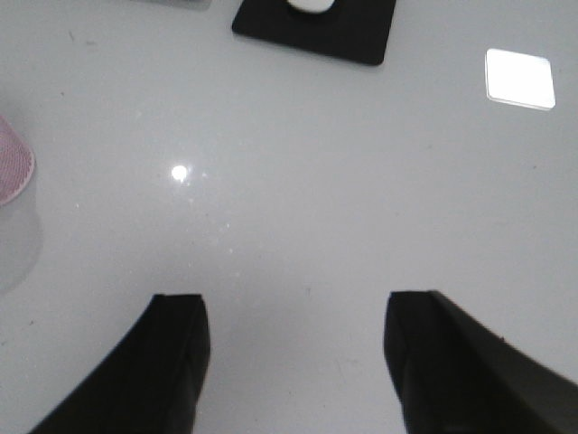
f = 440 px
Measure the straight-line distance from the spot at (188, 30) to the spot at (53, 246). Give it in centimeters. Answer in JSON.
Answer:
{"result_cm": 25.9}
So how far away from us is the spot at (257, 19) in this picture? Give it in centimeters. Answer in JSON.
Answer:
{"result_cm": 48.2}
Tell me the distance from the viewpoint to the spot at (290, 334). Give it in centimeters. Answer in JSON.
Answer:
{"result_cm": 33.0}
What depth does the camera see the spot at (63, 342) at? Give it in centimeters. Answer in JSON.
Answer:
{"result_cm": 31.6}
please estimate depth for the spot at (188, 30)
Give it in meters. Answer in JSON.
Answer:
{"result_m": 0.469}
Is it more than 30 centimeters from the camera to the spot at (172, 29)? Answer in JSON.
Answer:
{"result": true}
